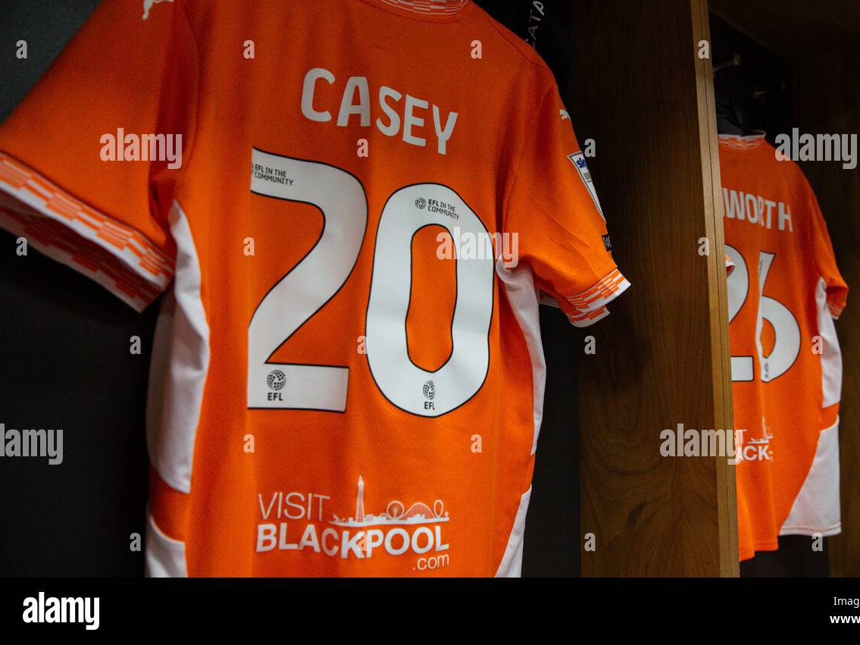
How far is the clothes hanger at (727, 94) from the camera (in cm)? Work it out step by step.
Endpoints: (726, 58), (730, 134)
Physical size ≈ 18.2 cm
Size in pixels = √((730 − 726)² + (134 − 58)²) = 76 px
Focal length ≈ 630 px
Depth = focal length × physical size / size in pixels = 630 × 18.2 / 76 = 150.9 cm
